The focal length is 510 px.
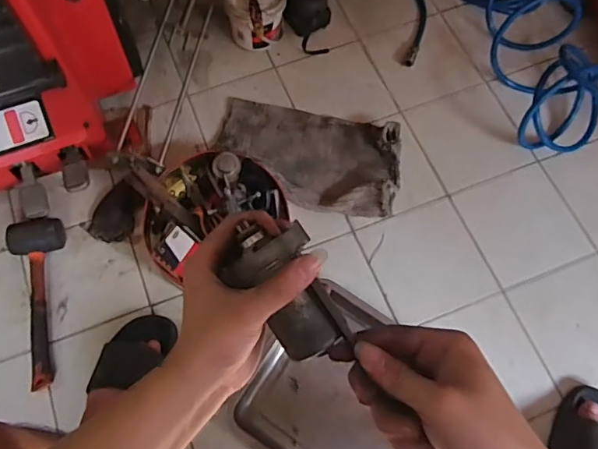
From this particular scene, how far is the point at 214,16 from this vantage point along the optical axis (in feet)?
3.47

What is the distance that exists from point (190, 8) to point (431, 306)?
740mm

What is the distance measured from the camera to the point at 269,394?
86.8 cm

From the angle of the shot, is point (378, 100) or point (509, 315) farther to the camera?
point (378, 100)

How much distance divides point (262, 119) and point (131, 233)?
339mm

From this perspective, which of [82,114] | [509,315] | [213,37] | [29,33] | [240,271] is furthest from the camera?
[213,37]

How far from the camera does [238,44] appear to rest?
1.07 meters

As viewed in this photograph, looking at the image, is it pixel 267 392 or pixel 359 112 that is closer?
pixel 267 392

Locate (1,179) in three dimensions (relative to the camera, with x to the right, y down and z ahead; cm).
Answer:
(-56.9, -8.6, 93.2)

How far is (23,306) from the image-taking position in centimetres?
87.0

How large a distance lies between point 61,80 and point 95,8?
145mm

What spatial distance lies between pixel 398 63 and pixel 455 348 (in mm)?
858

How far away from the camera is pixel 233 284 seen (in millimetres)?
366

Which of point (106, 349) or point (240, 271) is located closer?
point (240, 271)

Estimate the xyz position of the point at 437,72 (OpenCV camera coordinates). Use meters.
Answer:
(0.284, -0.318, 1.083)

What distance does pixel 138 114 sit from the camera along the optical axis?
3.322 ft

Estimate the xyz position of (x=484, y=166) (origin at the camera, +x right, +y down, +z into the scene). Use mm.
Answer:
(358, -116, 1039)

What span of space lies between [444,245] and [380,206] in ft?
0.46

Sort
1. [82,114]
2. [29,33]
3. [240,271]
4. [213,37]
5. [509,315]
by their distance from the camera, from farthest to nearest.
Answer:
[213,37], [509,315], [82,114], [29,33], [240,271]

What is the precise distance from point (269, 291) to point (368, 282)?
0.61 meters

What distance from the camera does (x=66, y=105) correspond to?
78.3 cm

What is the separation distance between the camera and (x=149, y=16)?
41.60 inches

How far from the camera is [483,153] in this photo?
3.435ft
